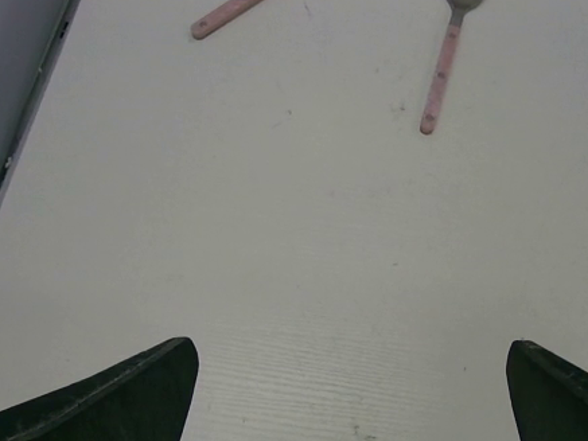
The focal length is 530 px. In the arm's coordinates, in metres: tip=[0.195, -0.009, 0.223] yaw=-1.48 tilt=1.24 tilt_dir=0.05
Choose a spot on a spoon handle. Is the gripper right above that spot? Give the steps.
Spoon handle: pixel (450, 46)
Spot straight below the gripper: (325, 427)
Gap right in the image ≈ 0.102 m
Gap up in the image ≈ 0.336 m
Image right, in the arm's axes = (cos(yaw), sin(yaw)) = (cos(-1.48), sin(-1.48)) = (0.091, -0.996)
Image up, in the arm's axes = (-sin(yaw), cos(yaw)) = (0.996, 0.091)
Move = gap right × image right + gap up × image up = 0.102 × (0.091, -0.996) + 0.336 × (0.996, 0.091) = (0.344, -0.071) m
New position = tip + move = (0.195, -0.009) + (0.344, -0.071) = (0.539, -0.080) m
Length of the move = √(0.344² + (-0.071)²) = 0.351 m
Lined up (within 0.02 m)? 0.351 ≥ 0.02, so no
